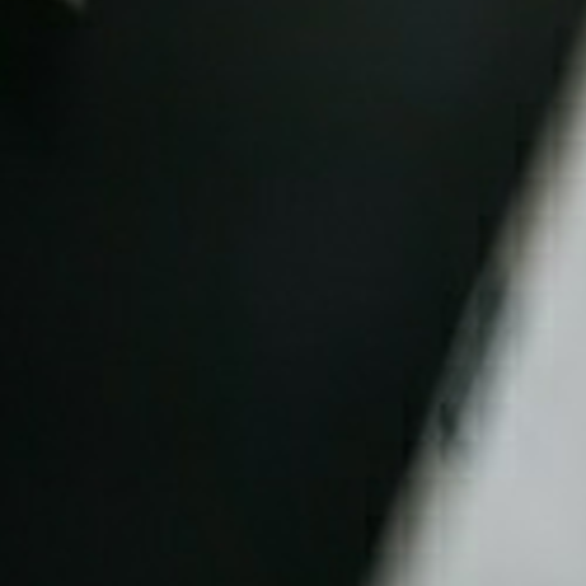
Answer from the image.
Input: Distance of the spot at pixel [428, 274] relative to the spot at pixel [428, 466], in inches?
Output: 1
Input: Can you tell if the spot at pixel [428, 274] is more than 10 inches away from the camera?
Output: nope
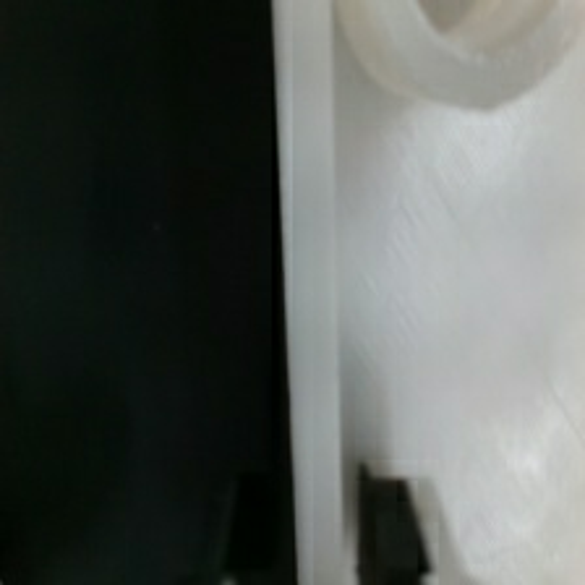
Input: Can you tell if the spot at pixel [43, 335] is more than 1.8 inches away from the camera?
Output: yep
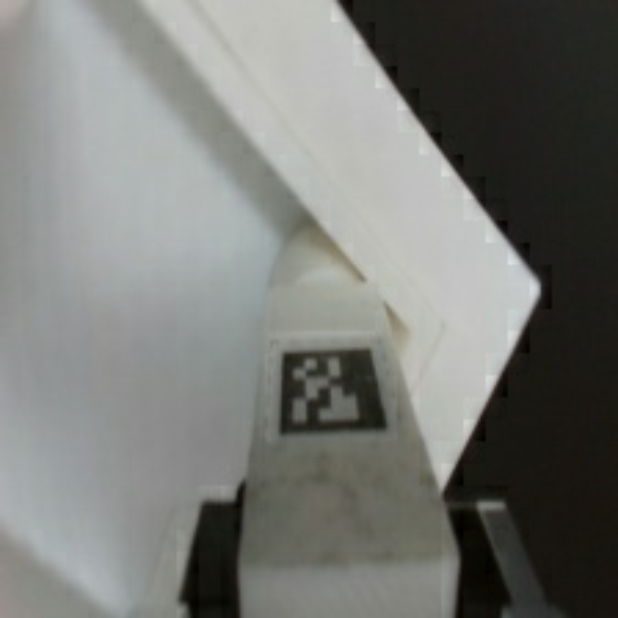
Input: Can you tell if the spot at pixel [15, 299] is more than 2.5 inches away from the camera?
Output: yep
